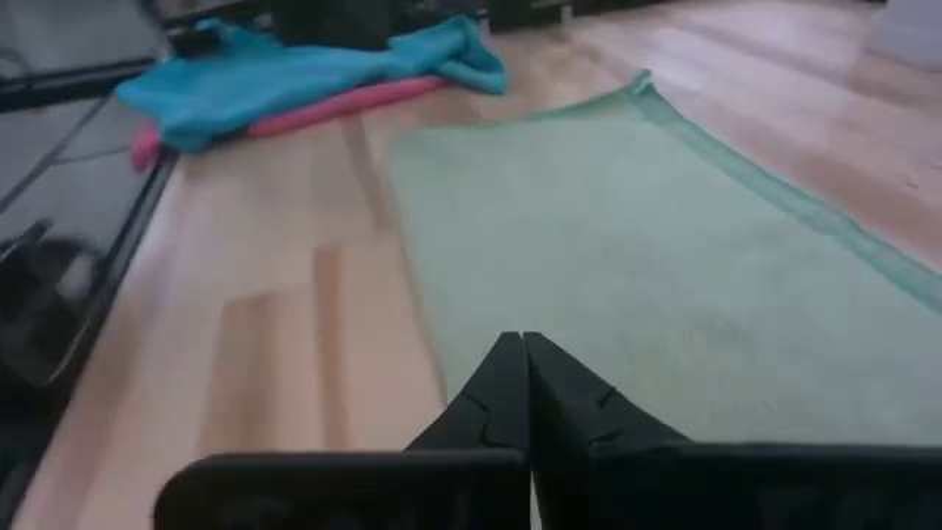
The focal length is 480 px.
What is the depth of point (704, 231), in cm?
24.1
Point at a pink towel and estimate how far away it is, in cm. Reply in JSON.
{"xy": [364, 97], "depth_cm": 40.8}
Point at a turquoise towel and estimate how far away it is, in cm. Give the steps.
Location: (208, 94)
Edge pixels: (124, 101), (479, 34)
Apparent span = sqrt((479 - 124)^2 + (101 - 34)^2) = 361 px
Real span ≈ 31.4 cm
Distance from the camera = focal length * real span / apparent span = 480 * 31.4 / 361 = 41.8 cm
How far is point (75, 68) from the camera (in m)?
0.51
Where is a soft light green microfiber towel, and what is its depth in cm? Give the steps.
Location: (604, 234)
Edge pixels: (406, 251), (912, 261)
Apparent span = sqrt((912 - 406)^2 + (261 - 251)^2) = 506 px
Real span ≈ 23.5 cm
Distance from the camera = focal length * real span / apparent span = 480 * 23.5 / 506 = 22.3 cm
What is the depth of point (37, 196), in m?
0.33
